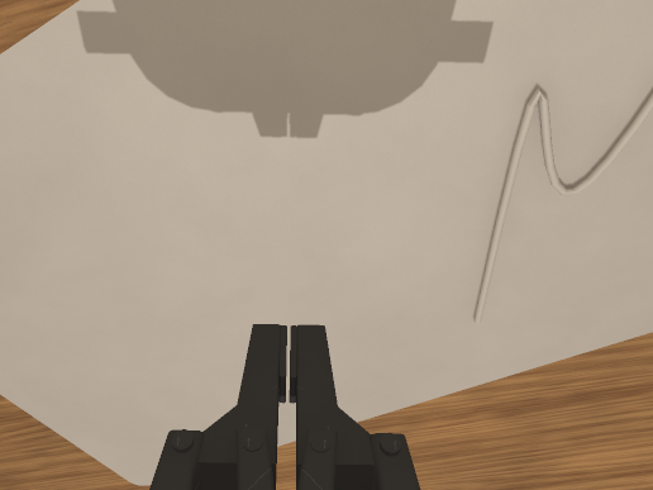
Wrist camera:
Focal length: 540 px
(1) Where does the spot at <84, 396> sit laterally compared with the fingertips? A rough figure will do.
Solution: 11 cm to the left
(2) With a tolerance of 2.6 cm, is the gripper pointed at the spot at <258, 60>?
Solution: no
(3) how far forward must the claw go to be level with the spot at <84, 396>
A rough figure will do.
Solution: 8 cm
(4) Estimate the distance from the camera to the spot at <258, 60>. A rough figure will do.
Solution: 18 cm
